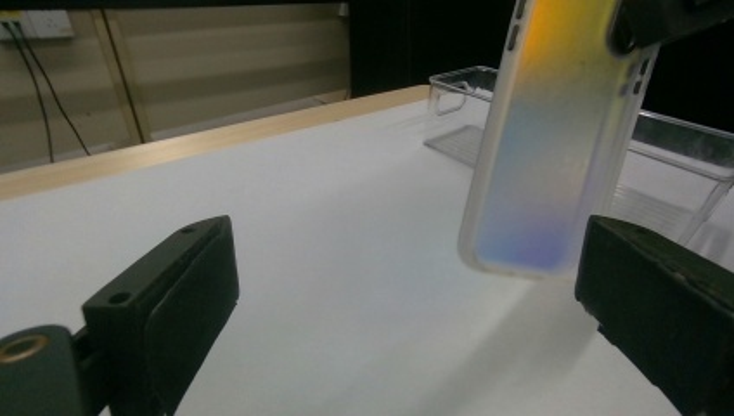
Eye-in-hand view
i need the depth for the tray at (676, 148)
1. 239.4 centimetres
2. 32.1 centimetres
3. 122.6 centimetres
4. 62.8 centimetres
2. 32.1 centimetres
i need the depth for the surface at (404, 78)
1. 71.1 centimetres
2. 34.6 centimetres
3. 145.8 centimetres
3. 145.8 centimetres
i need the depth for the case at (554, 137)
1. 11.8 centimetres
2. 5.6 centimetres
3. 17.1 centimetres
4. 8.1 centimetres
3. 17.1 centimetres
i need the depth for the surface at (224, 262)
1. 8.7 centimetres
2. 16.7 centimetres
1. 8.7 centimetres
